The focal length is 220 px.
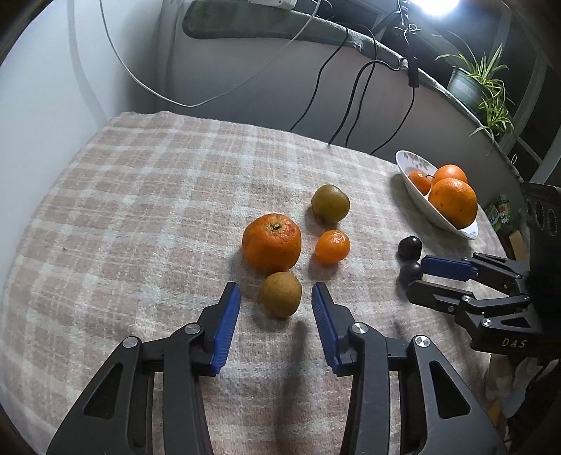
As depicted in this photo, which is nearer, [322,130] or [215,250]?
[215,250]

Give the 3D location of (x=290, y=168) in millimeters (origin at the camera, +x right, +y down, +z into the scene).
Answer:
(14, -67, 219)

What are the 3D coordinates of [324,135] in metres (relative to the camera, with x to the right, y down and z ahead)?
(0.103, -0.209, 0.421)

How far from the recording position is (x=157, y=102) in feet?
1.098

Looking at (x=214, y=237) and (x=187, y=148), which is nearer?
(x=214, y=237)

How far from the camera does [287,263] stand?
0.131m

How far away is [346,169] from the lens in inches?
9.99

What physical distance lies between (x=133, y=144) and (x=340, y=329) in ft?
0.839

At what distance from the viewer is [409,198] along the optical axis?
262 millimetres

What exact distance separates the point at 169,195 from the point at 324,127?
36.5 cm

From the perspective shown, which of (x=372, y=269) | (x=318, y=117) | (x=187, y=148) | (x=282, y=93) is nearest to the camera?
(x=372, y=269)

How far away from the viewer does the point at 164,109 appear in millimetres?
350

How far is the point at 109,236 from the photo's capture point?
0.399ft

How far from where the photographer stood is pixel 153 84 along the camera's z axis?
301 mm

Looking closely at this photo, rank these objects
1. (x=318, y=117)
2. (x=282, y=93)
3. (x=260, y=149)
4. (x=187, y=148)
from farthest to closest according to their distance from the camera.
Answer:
(x=318, y=117) → (x=282, y=93) → (x=260, y=149) → (x=187, y=148)

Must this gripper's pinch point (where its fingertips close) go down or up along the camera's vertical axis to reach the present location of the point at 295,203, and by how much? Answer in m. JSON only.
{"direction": "up", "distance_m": 0.061}

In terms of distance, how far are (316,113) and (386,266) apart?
13.49 inches

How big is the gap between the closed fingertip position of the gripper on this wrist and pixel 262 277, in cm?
1.3

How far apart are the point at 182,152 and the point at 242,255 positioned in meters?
0.132

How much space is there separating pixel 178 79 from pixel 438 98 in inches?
21.94

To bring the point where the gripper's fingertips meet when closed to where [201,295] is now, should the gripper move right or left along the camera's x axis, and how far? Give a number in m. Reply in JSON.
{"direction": "left", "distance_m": 0.044}

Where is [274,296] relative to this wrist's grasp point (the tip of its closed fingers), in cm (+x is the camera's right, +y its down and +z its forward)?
(-0.1, 0.0, -1.6)

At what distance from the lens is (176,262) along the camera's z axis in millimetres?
127

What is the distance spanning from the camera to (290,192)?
0.196 meters

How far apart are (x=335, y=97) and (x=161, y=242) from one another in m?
0.402

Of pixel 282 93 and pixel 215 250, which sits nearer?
pixel 215 250

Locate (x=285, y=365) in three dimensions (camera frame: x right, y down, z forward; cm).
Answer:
(0.5, 7.4, 10.4)
